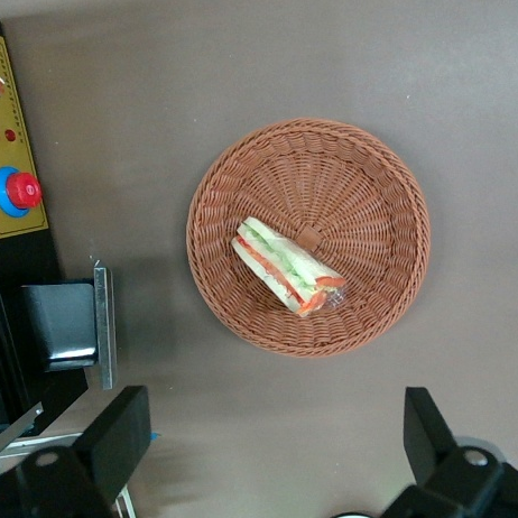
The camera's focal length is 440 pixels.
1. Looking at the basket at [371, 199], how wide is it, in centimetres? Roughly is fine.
29 centimetres
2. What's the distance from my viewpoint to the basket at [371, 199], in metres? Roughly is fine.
0.55 metres
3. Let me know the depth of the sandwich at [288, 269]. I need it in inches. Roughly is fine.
19 inches
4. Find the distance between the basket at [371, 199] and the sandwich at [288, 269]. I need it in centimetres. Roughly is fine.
15 centimetres
